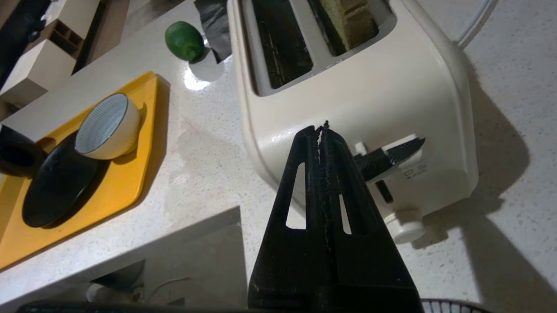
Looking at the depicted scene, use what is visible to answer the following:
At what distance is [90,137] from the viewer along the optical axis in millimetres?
520

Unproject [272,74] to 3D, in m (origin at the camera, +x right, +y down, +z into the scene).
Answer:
(-0.004, -0.056, 0.214)

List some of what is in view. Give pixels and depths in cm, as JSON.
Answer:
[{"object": "round cream knob", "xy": [404, 225], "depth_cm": 21.3}, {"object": "black lever", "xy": [388, 158], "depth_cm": 15.5}]

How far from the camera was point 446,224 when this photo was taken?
0.253 m

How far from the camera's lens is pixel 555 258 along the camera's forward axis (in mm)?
209

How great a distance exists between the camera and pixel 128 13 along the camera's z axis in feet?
11.494

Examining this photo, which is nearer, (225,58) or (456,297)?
(456,297)

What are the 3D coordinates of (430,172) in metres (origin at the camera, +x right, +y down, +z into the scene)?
(0.096, 0.010, 0.192)

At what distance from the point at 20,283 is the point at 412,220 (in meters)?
0.595

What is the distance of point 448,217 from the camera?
0.255 meters

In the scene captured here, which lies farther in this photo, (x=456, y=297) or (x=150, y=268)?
(x=150, y=268)

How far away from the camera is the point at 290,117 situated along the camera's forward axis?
0.163m

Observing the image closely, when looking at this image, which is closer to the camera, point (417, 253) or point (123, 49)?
point (417, 253)

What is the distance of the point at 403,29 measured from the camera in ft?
0.526

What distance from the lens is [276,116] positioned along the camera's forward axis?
0.553 feet

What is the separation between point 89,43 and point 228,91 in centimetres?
395.9

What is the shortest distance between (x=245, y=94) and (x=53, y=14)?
4.181 meters

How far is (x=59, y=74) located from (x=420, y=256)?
3.551m
